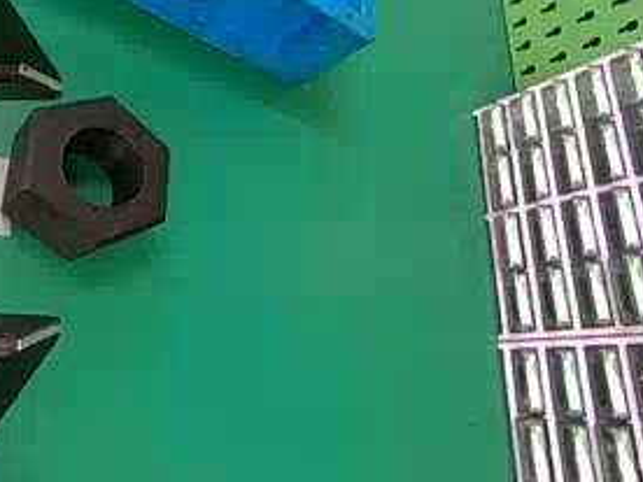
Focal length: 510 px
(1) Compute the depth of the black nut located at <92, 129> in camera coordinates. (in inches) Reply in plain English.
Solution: The depth of the black nut located at <92, 129> is 12.0 in.
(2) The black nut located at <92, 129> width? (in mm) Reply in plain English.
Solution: Edge to edge, the black nut located at <92, 129> spans 93 mm.
